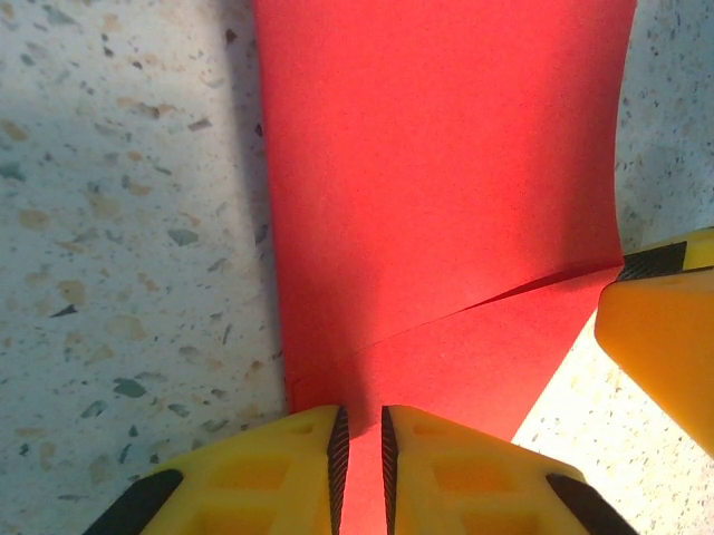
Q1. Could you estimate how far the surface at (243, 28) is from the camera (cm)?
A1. 6.7

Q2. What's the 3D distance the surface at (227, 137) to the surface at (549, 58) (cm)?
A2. 7.5

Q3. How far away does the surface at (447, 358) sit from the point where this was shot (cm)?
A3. 10.5

